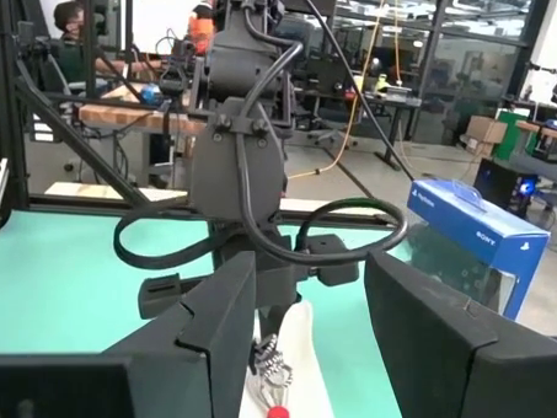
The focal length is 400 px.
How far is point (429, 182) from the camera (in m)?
0.555
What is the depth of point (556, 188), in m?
3.485
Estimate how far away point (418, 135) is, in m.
5.112
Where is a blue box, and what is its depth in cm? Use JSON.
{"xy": [507, 242], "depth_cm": 41.8}
